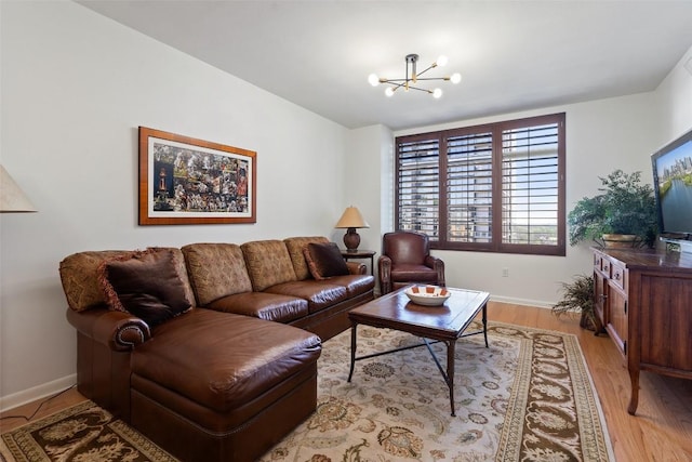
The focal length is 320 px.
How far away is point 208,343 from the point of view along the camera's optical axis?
1.62m

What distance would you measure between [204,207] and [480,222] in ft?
11.5

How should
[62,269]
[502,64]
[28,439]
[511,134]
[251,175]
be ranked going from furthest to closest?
[511,134]
[251,175]
[502,64]
[62,269]
[28,439]

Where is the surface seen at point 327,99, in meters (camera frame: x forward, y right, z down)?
(3.82, -0.22, -1.56)

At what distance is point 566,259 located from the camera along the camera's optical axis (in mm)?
3928

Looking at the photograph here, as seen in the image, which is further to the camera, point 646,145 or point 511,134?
point 511,134

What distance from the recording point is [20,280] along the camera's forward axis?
1962 millimetres

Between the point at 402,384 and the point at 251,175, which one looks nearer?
the point at 402,384

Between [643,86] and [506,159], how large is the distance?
1.46 m

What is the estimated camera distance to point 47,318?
2086mm

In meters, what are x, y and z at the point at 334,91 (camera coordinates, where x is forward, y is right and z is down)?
(3.58, -0.13, -1.55)

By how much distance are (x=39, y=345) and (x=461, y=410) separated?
2652 mm

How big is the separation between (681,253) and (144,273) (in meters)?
3.81

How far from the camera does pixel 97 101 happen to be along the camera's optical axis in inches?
89.7

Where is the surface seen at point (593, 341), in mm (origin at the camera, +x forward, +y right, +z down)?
(2957, 2268, 1012)

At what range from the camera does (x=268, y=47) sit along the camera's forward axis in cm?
267

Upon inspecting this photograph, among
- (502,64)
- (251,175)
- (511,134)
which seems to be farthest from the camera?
(511,134)

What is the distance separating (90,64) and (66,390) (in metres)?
2.21

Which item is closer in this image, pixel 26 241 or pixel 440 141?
pixel 26 241

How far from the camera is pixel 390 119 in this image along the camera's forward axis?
15.0ft

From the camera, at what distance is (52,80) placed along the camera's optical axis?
6.80ft

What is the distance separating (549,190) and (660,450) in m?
3.09

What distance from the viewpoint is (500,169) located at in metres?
4.32
